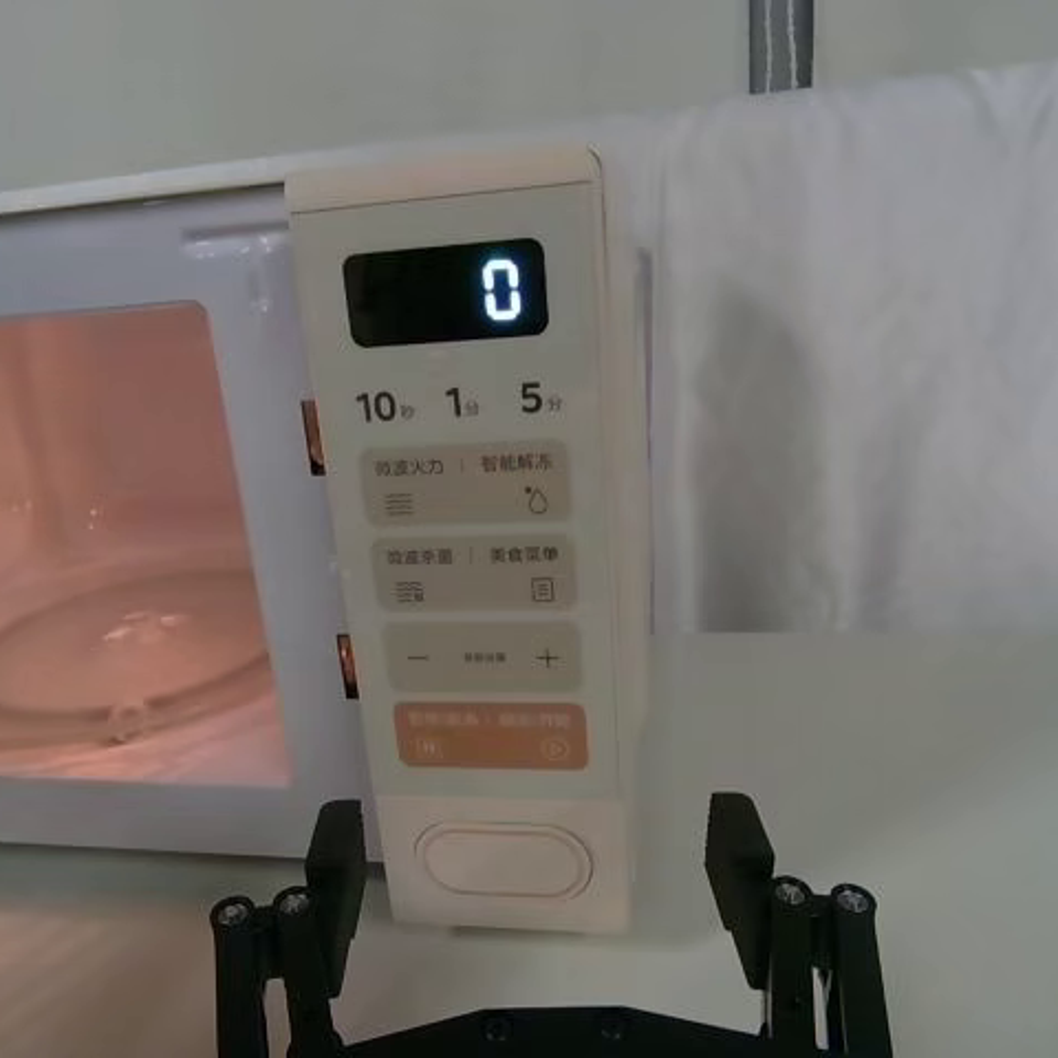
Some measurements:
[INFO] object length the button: 2.2 inches
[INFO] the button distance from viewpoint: 10.9 inches
